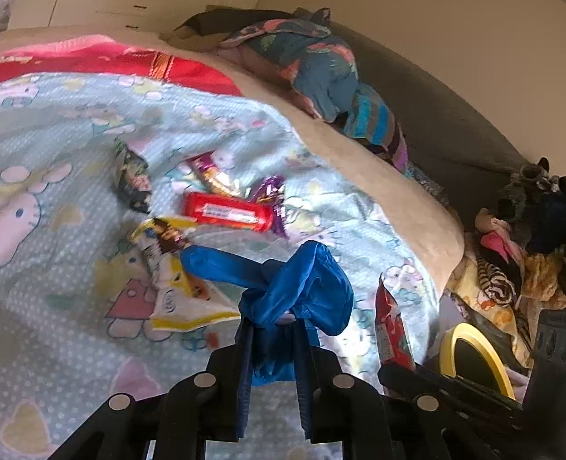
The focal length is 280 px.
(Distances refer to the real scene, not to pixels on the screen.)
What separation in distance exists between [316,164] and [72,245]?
0.435 m

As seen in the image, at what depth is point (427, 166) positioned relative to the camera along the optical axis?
4.790 feet

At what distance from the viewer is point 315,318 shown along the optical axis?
0.112 metres

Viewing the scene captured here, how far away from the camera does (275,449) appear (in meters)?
0.131

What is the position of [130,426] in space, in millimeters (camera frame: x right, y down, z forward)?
(-39, 50, 50)

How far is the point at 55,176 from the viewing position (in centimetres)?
18.2

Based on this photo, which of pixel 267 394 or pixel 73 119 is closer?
pixel 267 394

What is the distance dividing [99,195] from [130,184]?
1.15 inches

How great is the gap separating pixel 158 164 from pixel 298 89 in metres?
0.826

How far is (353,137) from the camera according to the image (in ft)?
3.583

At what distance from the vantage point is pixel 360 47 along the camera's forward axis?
1634 mm

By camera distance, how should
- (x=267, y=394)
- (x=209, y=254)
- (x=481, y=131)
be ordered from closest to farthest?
(x=209, y=254) → (x=267, y=394) → (x=481, y=131)

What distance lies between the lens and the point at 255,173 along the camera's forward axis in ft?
1.186

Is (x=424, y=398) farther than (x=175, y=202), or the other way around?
(x=175, y=202)

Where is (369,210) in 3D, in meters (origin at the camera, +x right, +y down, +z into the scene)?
(0.151, -0.036, 0.470)

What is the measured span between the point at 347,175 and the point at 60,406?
2.341 ft

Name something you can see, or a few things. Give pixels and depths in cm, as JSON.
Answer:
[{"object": "limp blue glove", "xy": [299, 291], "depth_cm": 10.3}]

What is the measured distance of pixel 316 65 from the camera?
3.004 ft
